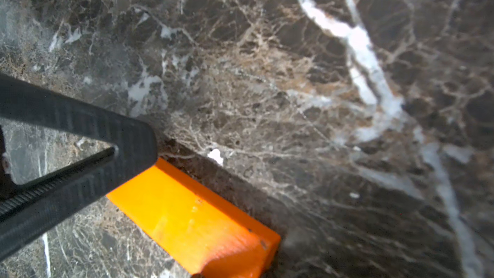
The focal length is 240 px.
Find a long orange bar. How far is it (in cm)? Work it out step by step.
Pixel: (221, 244)
Edges: (172, 256), (222, 198)
Size in pixels = sqrt((222 - 172)^2 + (256 - 198)^2) = 77 px
Actual size ≈ 3.3 cm
Distance = focal length * actual size / size in pixels = 240 * 3.3 / 77 = 10.3 cm
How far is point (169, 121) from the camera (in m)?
0.130
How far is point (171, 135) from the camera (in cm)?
12.8
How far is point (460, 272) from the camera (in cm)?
7.1
